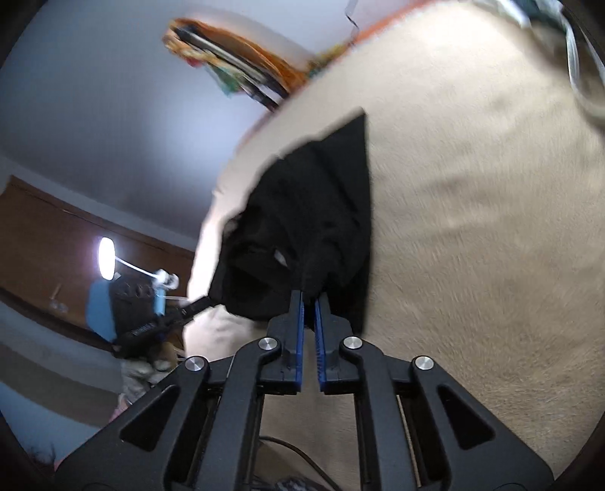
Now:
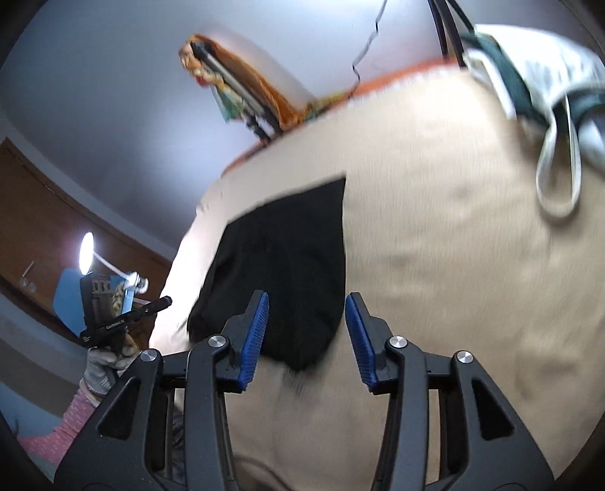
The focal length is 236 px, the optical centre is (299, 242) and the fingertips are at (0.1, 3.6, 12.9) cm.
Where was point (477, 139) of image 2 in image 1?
[496, 53]
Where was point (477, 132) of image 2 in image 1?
[494, 47]
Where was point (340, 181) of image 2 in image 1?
[359, 118]
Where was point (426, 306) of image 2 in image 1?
[494, 232]
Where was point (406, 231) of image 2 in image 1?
[448, 153]
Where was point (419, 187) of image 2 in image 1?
[450, 106]
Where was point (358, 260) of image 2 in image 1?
[397, 194]
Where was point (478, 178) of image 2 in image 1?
[511, 88]
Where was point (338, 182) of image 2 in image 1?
[358, 119]
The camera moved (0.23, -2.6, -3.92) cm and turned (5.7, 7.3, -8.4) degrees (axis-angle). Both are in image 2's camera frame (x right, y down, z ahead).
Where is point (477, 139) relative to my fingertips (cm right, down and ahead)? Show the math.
In image 1: (496, 53)
Lens distortion: too large to triangulate
Depth ~ 17.6 cm
Right of the camera ~ 18.6 cm
Down from the camera ~ -10.8 cm
Offset = (right, down, depth) - fingertips = (18.6, -10.8, 17.6) - (0.1, 3.6, 12.9) = (18.5, -14.4, 4.7) cm
Between the fingers? no
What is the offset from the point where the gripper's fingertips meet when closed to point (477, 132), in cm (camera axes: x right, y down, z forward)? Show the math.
In image 1: (494, 47)
Lens distortion: too large to triangulate
Depth ~ 17.8 cm
Right of the camera ~ 19.3 cm
Down from the camera ~ -12.0 cm
Offset = (right, down, depth) - fingertips = (19.3, -12.0, 17.8) - (0.1, 3.6, 12.9) = (19.2, -15.6, 4.9) cm
Between the fingers? no
